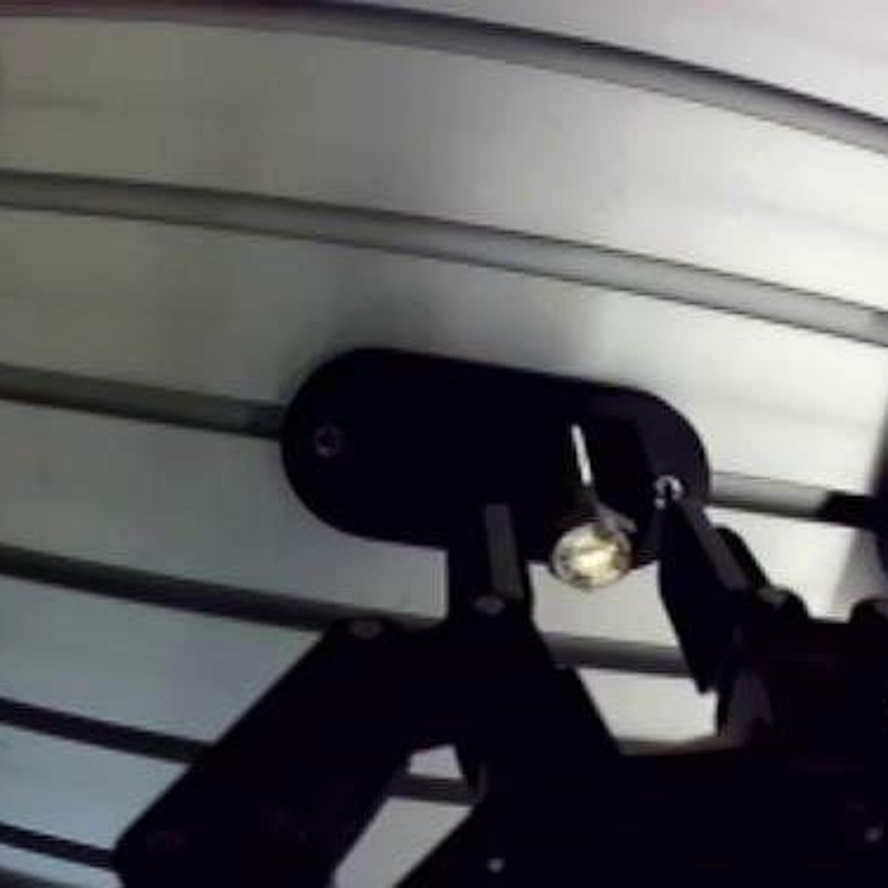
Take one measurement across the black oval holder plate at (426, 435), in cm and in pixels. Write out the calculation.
Real span: about 10.4 cm
Opposite edges: (282, 428), (704, 495)
Span in pixels = sqrt((704 - 282)^2 + (495 - 428)^2) = 427 px
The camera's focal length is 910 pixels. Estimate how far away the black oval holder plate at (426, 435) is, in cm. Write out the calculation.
Depth = focal length * real span / span in pixels = 910 * 10.4 / 427 = 22.2 cm
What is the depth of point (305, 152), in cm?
20.5
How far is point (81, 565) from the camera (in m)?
0.236
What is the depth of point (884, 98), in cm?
20.1
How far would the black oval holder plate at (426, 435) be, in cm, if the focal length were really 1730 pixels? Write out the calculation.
Depth = focal length * real span / span in pixels = 1730 * 10.4 / 427 = 42.1 cm
